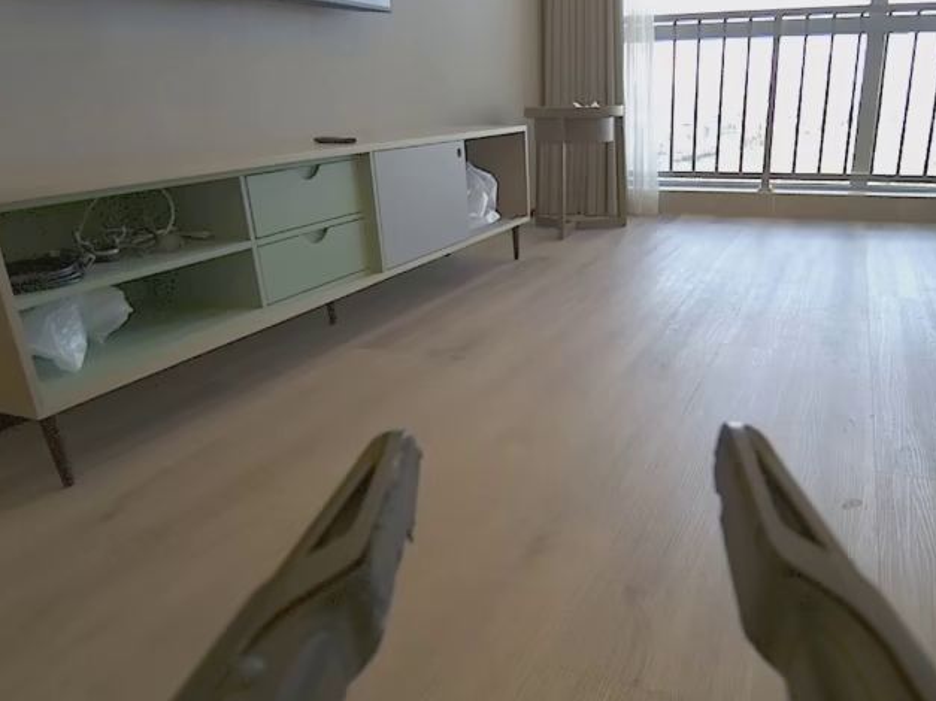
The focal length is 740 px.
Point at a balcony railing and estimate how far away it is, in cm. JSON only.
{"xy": [757, 67], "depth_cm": 354.4}
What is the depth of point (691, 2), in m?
3.570
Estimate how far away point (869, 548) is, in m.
1.039
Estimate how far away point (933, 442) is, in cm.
132.4
